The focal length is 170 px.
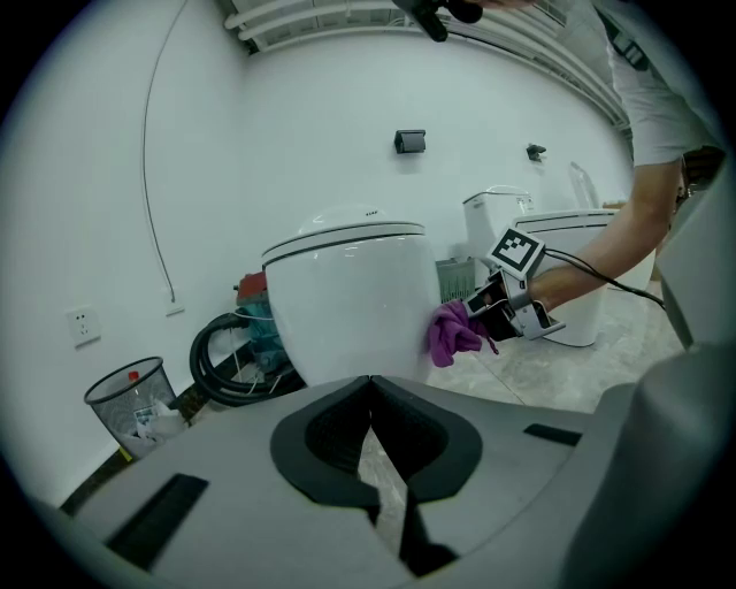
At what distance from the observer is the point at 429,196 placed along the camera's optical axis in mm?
970

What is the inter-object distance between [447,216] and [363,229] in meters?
1.009

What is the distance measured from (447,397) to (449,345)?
20.2 cm

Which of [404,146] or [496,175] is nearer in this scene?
[404,146]

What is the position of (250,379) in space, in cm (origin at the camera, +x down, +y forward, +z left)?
(37.5, 62.0, 50.8)

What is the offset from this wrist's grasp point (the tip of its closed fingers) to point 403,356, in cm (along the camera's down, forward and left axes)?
(4.3, 14.0, -4.4)

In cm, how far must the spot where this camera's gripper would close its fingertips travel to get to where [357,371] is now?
14.3

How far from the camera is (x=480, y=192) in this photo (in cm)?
66.8

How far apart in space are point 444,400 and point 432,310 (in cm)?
21.4

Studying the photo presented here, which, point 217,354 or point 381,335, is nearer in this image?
point 381,335

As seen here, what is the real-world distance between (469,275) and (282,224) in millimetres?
1083

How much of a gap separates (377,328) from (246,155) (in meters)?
1.443

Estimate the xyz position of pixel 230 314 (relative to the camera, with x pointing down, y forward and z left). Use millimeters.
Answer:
(96, 622, 581)

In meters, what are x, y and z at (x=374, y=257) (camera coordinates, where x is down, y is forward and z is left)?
(-0.046, 0.223, -0.008)

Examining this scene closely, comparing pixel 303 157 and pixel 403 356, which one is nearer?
pixel 403 356

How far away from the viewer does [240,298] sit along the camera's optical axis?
2.039 ft

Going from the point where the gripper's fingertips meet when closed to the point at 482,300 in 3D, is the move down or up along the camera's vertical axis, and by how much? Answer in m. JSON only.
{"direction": "up", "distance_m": 0.040}

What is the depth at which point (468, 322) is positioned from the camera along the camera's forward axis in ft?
0.851

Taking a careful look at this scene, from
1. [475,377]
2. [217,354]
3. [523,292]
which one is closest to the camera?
[523,292]

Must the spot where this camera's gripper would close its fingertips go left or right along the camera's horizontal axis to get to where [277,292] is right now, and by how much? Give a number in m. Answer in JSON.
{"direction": "left", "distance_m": 0.151}

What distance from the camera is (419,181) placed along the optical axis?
0.951 metres

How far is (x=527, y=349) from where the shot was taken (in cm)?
49.6

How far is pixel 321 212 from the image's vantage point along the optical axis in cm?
67.6

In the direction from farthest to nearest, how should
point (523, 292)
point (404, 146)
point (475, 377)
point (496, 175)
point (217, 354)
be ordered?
point (496, 175)
point (404, 146)
point (217, 354)
point (475, 377)
point (523, 292)

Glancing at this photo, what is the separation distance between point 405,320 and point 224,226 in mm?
1075

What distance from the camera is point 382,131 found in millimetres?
880

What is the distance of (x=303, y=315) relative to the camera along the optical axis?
24.1 centimetres
